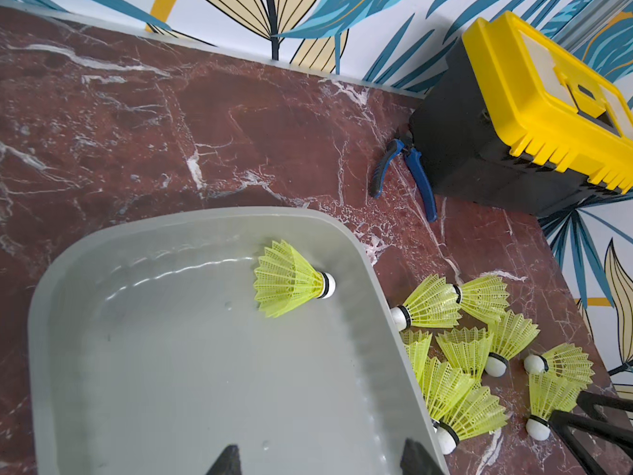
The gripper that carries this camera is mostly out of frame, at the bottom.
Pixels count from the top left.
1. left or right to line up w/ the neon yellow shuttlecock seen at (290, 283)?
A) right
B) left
B
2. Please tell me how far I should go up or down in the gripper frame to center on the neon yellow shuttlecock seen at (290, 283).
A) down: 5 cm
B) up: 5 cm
A
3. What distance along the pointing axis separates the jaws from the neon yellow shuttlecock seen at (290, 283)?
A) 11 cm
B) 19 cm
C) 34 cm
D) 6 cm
B
